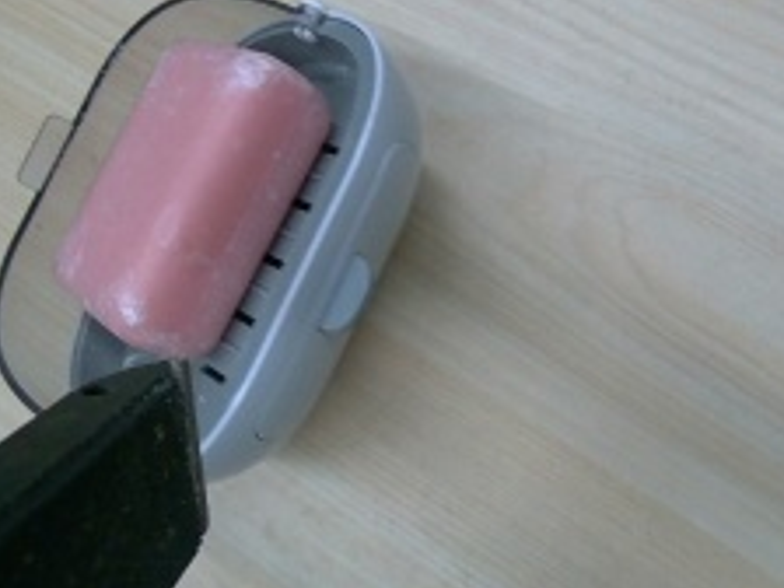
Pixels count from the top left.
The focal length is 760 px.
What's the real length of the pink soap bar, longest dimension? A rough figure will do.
76 millimetres

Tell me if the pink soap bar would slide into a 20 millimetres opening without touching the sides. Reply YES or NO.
NO

